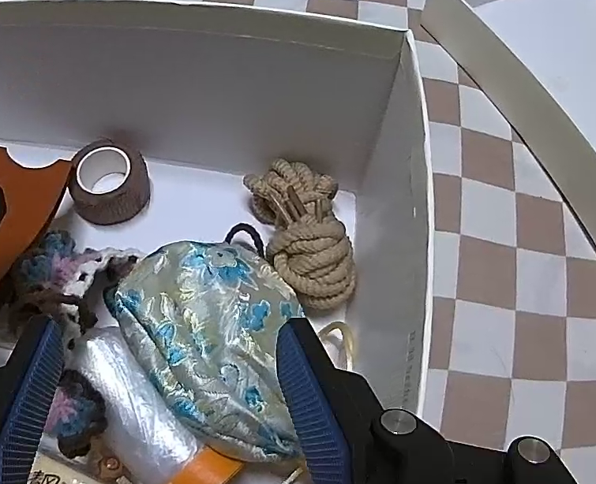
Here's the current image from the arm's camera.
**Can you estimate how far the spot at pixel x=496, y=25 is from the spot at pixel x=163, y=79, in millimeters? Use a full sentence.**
A straight line from the spot at pixel x=163, y=79 to the spot at pixel x=496, y=25 would be 288 millimeters long.

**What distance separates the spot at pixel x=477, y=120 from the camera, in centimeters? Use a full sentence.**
From where the picture was taken, the spot at pixel x=477, y=120 is about 30.8 centimeters away.

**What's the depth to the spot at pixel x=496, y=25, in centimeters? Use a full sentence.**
From where the picture was taken, the spot at pixel x=496, y=25 is about 34.9 centimeters away.

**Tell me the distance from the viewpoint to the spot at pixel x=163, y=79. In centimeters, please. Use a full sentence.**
In this image, the depth of the spot at pixel x=163, y=79 is roughly 20.8 centimeters.

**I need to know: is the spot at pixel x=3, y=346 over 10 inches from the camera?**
No.

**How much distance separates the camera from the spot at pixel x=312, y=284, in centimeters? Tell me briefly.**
The depth of the spot at pixel x=312, y=284 is 21.6 centimeters.

